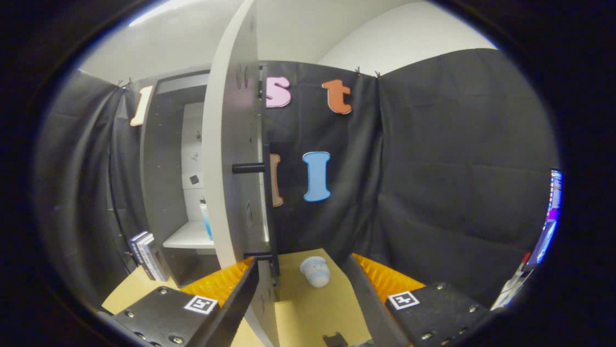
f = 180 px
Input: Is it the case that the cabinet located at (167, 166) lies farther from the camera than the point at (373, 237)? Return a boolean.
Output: false
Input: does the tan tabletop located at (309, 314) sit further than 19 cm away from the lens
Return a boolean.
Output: true
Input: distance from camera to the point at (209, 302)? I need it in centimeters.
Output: 5.8 cm
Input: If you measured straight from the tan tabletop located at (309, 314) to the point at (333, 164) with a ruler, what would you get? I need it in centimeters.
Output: 92.9 cm
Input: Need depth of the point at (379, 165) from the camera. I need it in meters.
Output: 1.158 m
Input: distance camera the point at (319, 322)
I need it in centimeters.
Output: 42.7 cm
